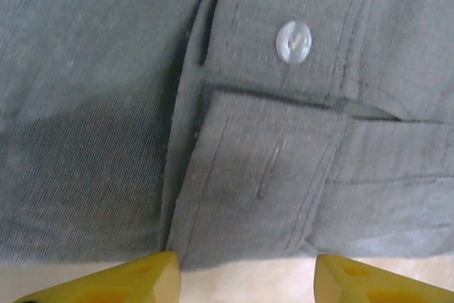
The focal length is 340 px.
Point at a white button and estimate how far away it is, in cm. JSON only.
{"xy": [293, 43], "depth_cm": 9.7}
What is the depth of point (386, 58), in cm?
11.7
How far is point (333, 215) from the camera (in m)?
0.132
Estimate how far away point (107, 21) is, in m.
0.078
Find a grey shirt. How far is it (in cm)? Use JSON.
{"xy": [146, 126], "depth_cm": 9.1}
